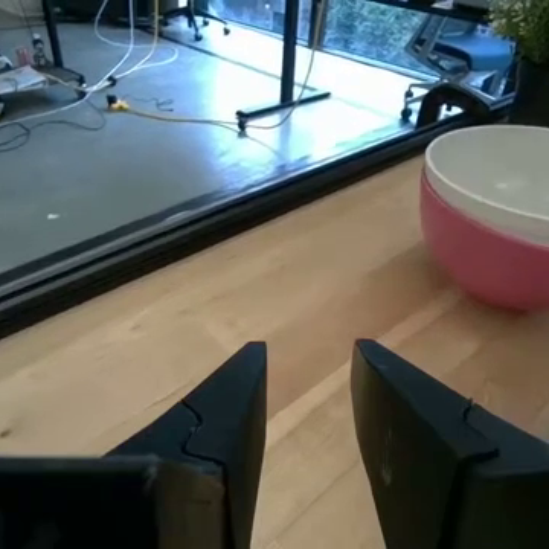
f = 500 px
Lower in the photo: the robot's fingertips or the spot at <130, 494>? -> The spot at <130, 494>.
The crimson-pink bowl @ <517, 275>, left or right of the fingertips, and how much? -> Right by 140 mm.
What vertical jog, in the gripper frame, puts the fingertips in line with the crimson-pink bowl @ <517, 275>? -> Down by 44 mm.
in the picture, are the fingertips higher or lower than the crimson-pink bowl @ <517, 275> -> Lower.
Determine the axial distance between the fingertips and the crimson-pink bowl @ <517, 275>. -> Roughly 182 mm.
